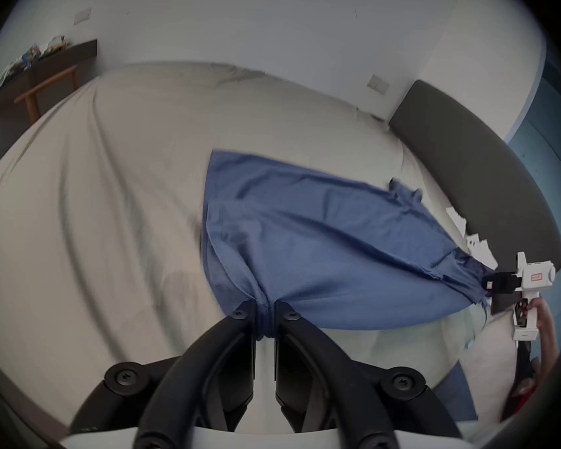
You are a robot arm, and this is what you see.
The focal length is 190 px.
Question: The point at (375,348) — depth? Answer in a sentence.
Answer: The z-distance from the camera to the point at (375,348) is 215 millimetres.

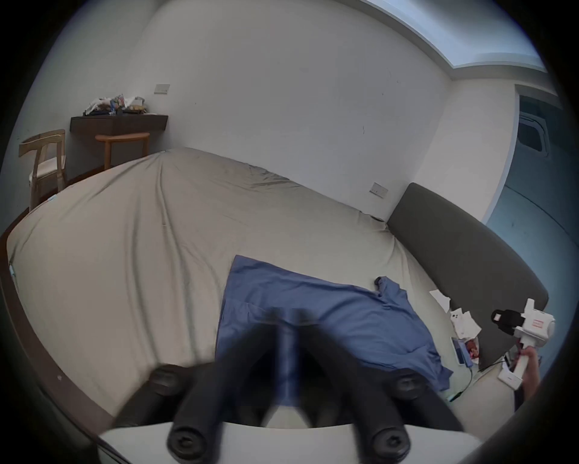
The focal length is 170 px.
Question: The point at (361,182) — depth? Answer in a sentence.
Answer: The z-distance from the camera to the point at (361,182) is 1372 millimetres.

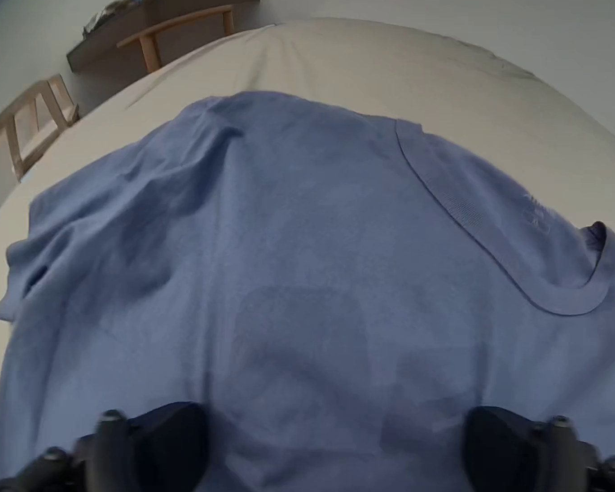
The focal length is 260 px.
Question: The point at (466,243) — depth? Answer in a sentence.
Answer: The z-distance from the camera to the point at (466,243) is 148 millimetres.

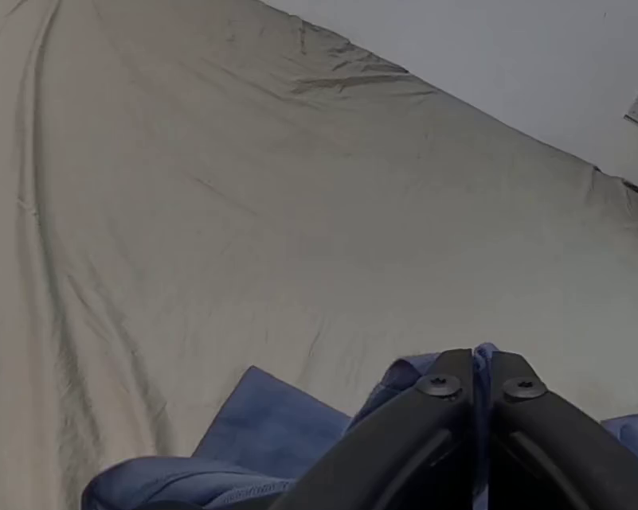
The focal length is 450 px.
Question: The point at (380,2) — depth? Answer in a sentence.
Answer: The z-distance from the camera to the point at (380,2) is 1141 millimetres.

